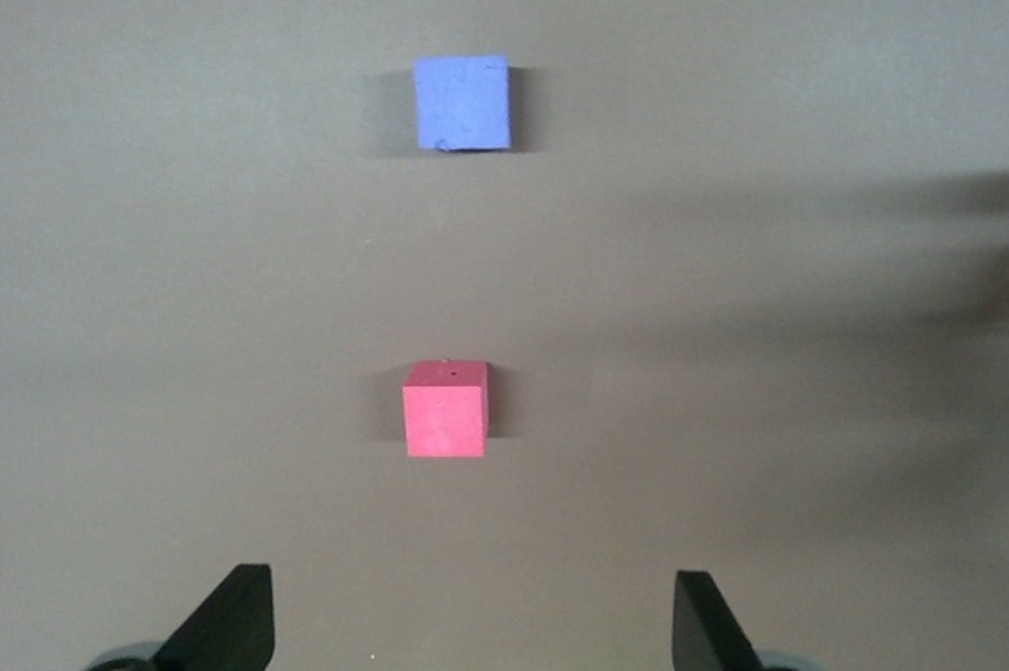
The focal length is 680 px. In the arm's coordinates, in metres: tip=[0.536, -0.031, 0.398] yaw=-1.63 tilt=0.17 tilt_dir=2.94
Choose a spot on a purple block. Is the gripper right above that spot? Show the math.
Purple block: at (463, 104)
Spot straight below the gripper: (515, 302)
Gap right in the image ≈ -0.031 m
Gap up in the image ≈ 0.147 m
Image right, in the arm's axes = (cos(yaw), sin(yaw)) = (cos(-1.63), sin(-1.63)) = (-0.059, -0.998)
Image up, in the arm's axes = (-sin(yaw), cos(yaw)) = (0.998, -0.059)
Move = gap right × image right + gap up × image up = -0.031 × (-0.059, -0.998) + 0.147 × (0.998, -0.059) = (0.149, 0.022) m
New position = tip + move = (0.536, -0.031) + (0.149, 0.022) = (0.685, -0.009) m
Length of the move = √(0.149² + 0.022²) = 0.151 m
Lined up (within 0.02 m)? 0.151 ≥ 0.02, so no
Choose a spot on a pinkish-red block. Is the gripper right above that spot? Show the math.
Pinkish-red block: at (445, 410)
Spot straight below the gripper: (515, 302)
Gap right in the image ≈ -0.053 m
Gap up in the image ≈ -0.072 m
Image right, in the arm's axes = (cos(yaw), sin(yaw)) = (cos(-1.63), sin(-1.63)) = (-0.059, -0.998)
Image up, in the arm's axes = (-sin(yaw), cos(yaw)) = (0.998, -0.059)
Move = gap right × image right + gap up × image up = -0.053 × (-0.059, -0.998) + (-0.072) × (0.998, -0.059) = (-0.069, 0.057) m
New position = tip + move = (0.536, -0.031) + (-0.069, 0.057) = (0.467, 0.026) m
Length of the move = √((-0.069)² + 0.057²) = 0.089 m
Lined up (within 0.02 m)? 0.089 ≥ 0.02, so no
